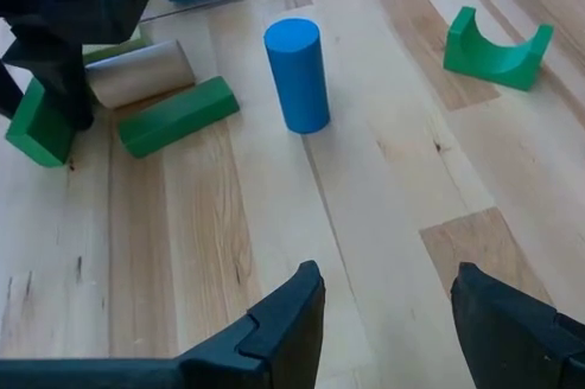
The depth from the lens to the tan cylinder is 249 mm.
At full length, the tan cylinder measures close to 65 mm.
